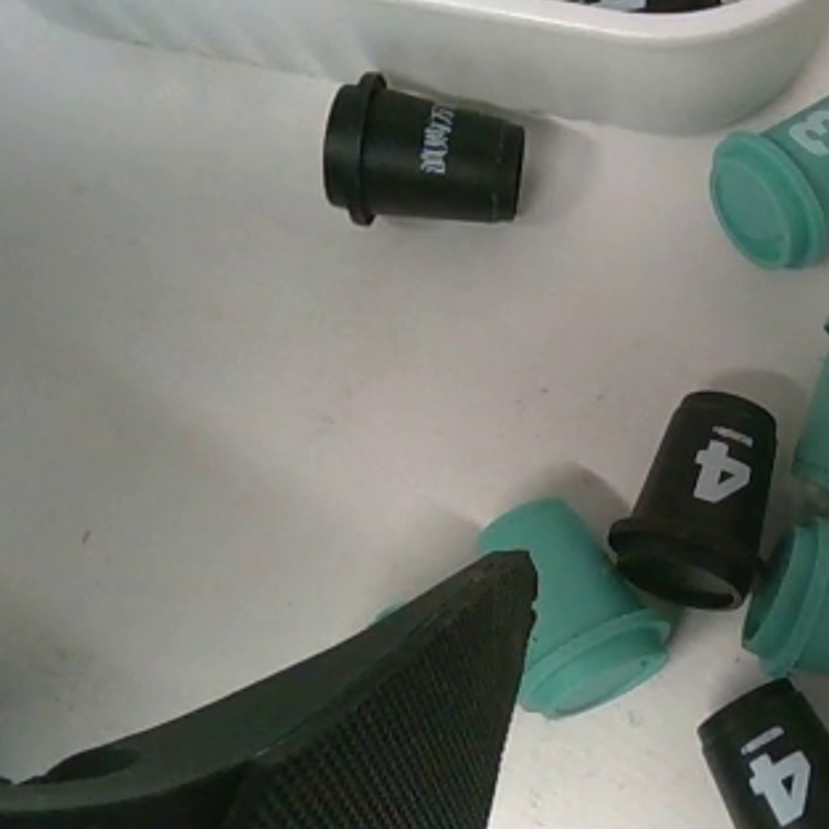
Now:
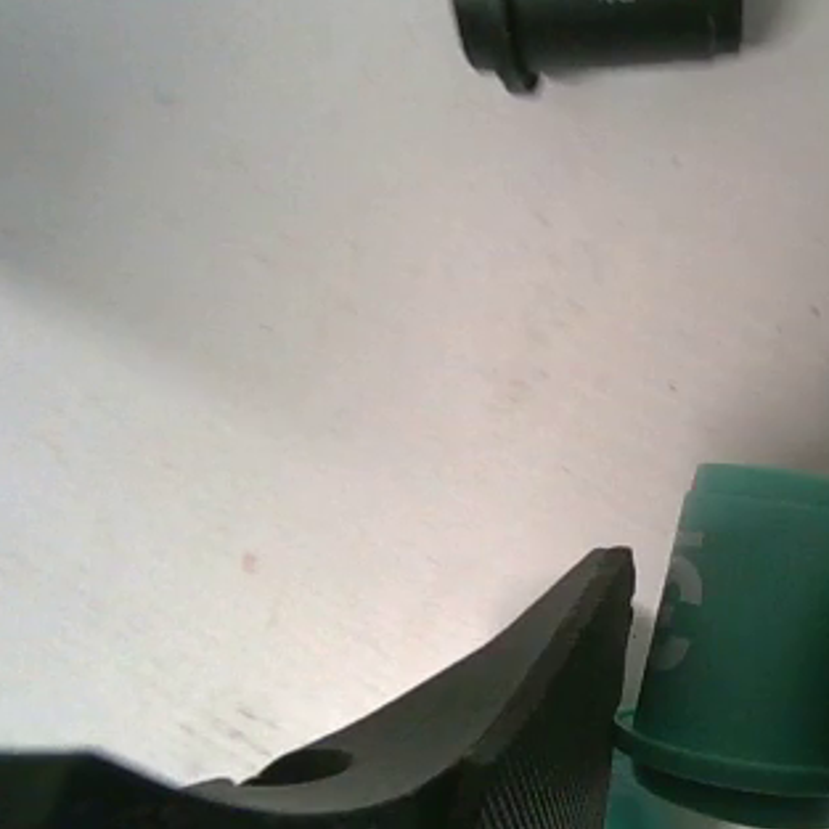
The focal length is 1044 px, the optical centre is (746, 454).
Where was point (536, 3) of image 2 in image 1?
[380, 170]
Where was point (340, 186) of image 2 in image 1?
[211, 269]
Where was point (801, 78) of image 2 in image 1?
[552, 242]
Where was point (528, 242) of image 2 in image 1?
[349, 324]
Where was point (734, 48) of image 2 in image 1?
[510, 218]
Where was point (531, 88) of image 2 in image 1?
[368, 223]
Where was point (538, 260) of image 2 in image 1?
[355, 337]
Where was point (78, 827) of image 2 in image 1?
on the gripper
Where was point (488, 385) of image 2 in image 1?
[304, 419]
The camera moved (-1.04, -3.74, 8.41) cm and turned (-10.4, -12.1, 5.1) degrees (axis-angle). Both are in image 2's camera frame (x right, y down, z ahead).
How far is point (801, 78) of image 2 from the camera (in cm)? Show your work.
Same point in image 1: (552, 242)
Lens distortion: small
With the camera's turn undone = (552, 242) rotated by (10.4, 12.1, -5.1) degrees = (743, 50)
Shift in x = 743 - 801 = -58 px
Pixels from centre = 743 - 746 = -3 px
Depth = (focal length · move right - pixels from centre · move ahead) / shift = (1044 · (-1.04) - (-3) · 8.41) / (-58) = (-1085.76 - (-25.23)) / (-58) = -1060.53 / (-58) = 18.3 cm
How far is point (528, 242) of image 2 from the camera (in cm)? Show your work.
Same point in image 1: (349, 324)
Lens distortion: small
With the camera's turn undone = (349, 324) rotated by (10.4, 12.1, -5.1) degrees = (559, 164)
Shift in y = 164 - 242 = -78 px
Pixels from centre = 164 - 454 = -290 px
Depth = (focal length · move down - pixels from centre · move ahead) / shift = (1044 · (-3.74) - (-290) · 8.41) / (-78) = (-3904.56 - (-2438.9)) / (-78) = -1465.66 / (-78) = 18.8 cm
